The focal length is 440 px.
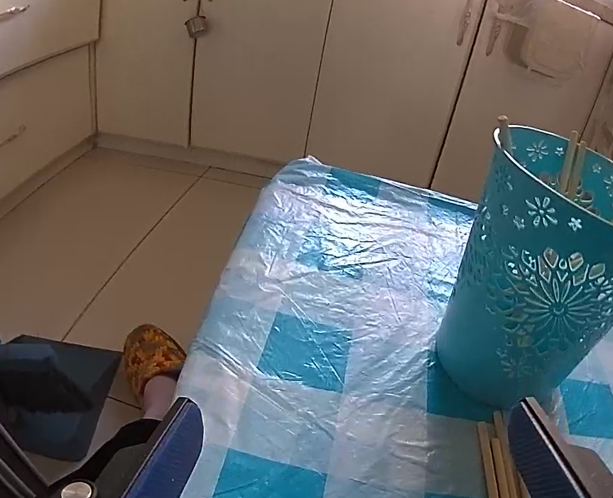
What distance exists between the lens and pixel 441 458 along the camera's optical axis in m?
0.228

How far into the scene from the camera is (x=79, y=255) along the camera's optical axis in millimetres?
972

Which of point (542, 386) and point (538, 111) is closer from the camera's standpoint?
point (542, 386)

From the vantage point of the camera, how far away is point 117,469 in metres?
0.079

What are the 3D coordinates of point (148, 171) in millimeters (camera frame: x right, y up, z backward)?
(-496, 245, -1293)

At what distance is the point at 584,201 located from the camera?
0.268 metres

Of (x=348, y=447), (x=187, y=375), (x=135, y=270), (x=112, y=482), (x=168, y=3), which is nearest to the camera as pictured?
(x=112, y=482)

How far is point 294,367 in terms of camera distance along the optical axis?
27.2 centimetres

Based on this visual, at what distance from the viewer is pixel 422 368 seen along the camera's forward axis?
0.935 feet

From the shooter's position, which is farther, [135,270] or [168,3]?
[168,3]

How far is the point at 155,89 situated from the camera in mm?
1224

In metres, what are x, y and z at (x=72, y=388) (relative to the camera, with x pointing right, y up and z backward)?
(-0.310, -0.172, -0.493)

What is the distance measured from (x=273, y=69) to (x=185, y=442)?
1162 mm

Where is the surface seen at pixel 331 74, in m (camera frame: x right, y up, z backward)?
(0.058, 0.467, -1.103)

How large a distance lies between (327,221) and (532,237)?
229 millimetres

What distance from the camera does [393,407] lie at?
256mm

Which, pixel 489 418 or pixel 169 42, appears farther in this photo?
pixel 169 42

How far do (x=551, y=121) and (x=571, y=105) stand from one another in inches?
2.95

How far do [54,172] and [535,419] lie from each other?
1444 mm

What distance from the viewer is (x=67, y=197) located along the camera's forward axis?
3.760 ft

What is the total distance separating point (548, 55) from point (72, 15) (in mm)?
1244

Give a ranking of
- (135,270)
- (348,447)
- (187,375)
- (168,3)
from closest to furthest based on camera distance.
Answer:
1. (348,447)
2. (187,375)
3. (135,270)
4. (168,3)

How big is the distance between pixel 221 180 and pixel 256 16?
19.50 inches
